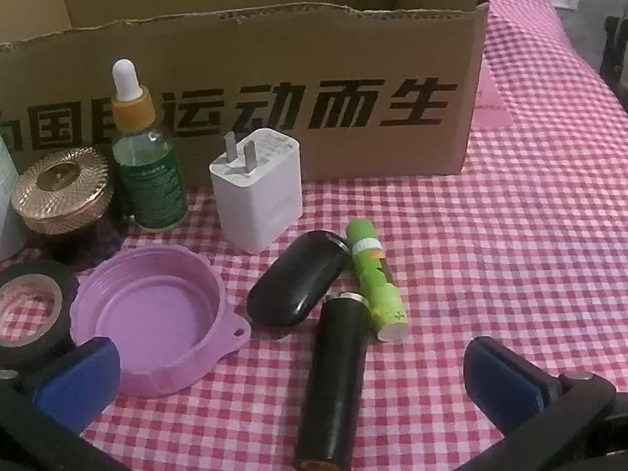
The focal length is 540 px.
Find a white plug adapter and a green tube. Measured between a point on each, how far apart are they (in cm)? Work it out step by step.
White plug adapter: at (258, 197), depth ≈ 24.9 cm
Green tube: at (376, 288), depth ≈ 23.5 cm
Difference in the image plane ≈ 6.6 cm
Depth difference = 24.9 − 23.5 = 1.4 cm
Distance = √(difference in the image plane² + depth difference²) = √(6.6² + 1.4²) = 6.7 cm
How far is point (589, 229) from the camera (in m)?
0.270
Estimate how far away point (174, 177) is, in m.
0.271
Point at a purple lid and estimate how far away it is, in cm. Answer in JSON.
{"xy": [153, 312], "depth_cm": 24.4}
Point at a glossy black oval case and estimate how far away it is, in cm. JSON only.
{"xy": [298, 285], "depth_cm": 23.9}
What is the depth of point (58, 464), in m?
0.062
